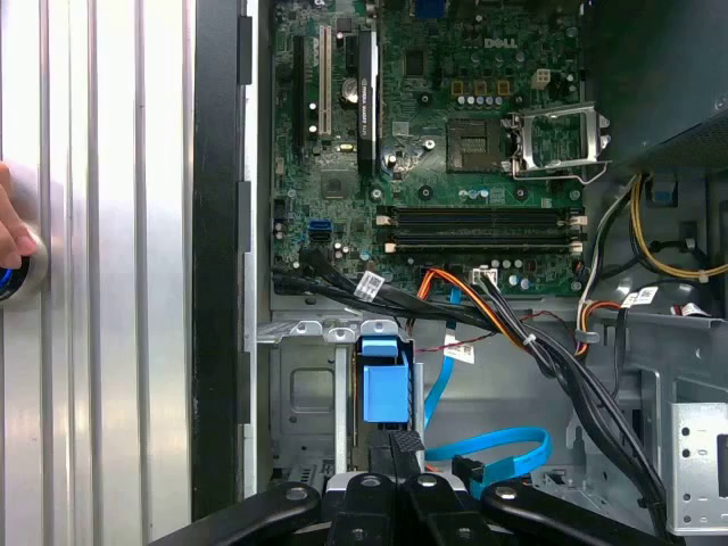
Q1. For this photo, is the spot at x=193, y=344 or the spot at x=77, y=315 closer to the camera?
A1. the spot at x=193, y=344

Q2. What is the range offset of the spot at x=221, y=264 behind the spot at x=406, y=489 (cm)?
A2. 8.0 cm

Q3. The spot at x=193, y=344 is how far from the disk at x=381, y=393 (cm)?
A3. 8.7 cm

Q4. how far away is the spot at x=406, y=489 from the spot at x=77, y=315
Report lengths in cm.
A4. 35.5 cm

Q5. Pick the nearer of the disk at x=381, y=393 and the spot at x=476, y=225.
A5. the disk at x=381, y=393

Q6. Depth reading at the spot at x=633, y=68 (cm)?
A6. 30.1 cm

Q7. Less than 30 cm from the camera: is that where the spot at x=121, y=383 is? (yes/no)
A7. no

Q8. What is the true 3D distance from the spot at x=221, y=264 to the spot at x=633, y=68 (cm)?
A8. 29.9 cm

